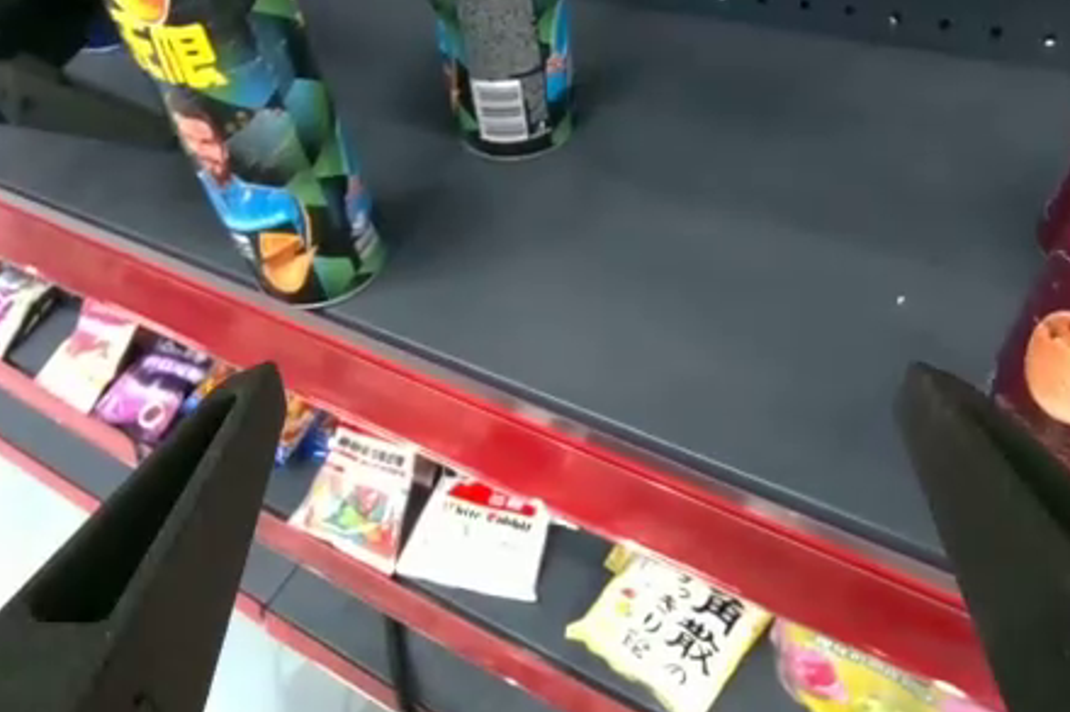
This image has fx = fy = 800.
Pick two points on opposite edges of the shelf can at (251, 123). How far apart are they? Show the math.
True size ~ 5.6 cm
Opposite edges: (189, 155), (324, 88)
Size in the image = sqrt((324 - 189)**2 + (155 - 88)**2) = 151 px
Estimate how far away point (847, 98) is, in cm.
40.8
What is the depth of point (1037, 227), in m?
0.336
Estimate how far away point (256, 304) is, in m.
0.384
